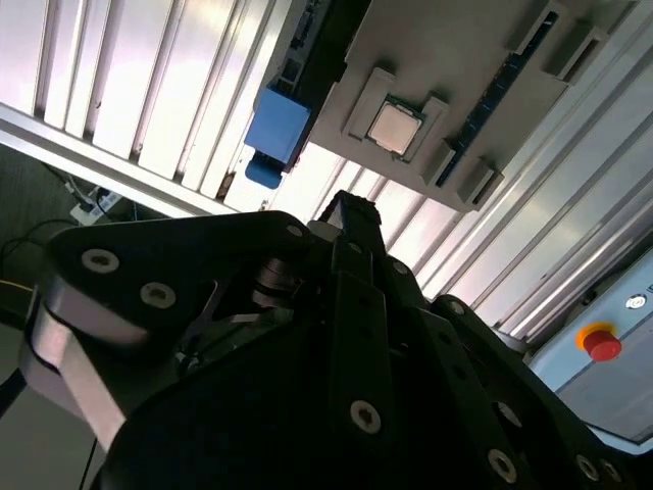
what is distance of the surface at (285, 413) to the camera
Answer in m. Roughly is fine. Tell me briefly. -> 0.07 meters or so.
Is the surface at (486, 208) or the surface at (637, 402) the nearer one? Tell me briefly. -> the surface at (486, 208)
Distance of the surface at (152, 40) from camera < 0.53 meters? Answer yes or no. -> Yes.
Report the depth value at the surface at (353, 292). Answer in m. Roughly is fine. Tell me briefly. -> Looks like 0.09 meters.
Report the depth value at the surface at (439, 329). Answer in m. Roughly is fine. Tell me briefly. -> Approximately 0.10 meters.
